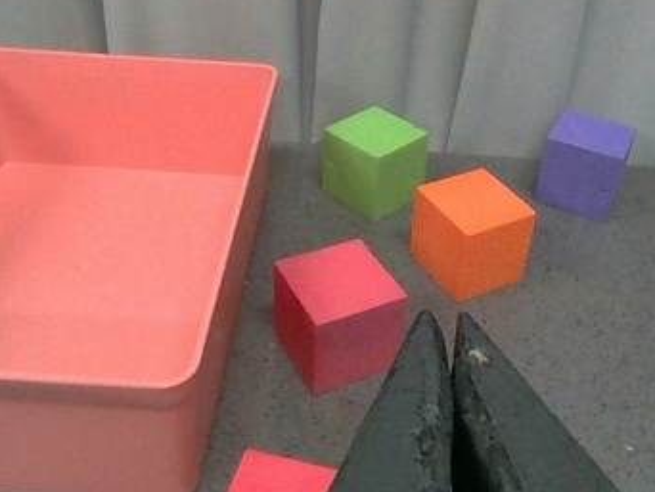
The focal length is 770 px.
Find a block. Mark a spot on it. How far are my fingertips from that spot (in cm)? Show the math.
Where the fingertips would meet: at (440, 339), depth ≈ 10.2 cm
Block: at (472, 226), depth ≈ 50.8 cm
Forward = object depth − fingertip depth = 50.8 − 10.2 = 40.6 cm
Right of the fingertips ≈ 6.2 cm
Down from the fingertips ≈ -0.1 cm
Total distance = √(forward² + right² + down²) = √(40.6² + 6.2² + (-0.1)²) = 41.1 cm
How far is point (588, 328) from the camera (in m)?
0.52
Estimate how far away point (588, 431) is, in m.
0.45
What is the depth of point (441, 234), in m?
0.53
